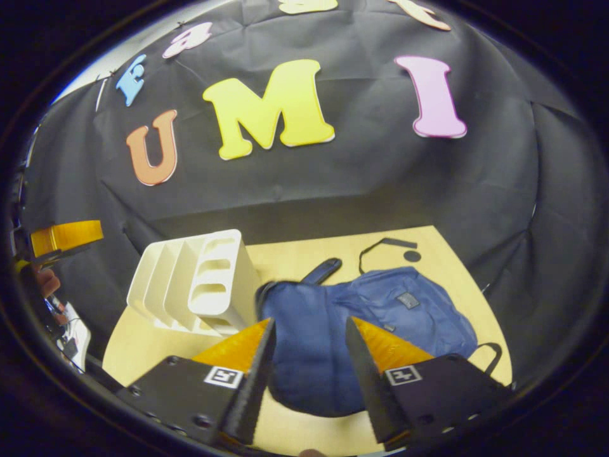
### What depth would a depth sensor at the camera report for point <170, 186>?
It's about 66.4 centimeters away.

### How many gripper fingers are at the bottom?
Two

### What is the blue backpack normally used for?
Carrying belongings

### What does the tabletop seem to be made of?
Light wood

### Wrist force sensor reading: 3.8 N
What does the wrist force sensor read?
The wrist force sensor reads 3.8 N.

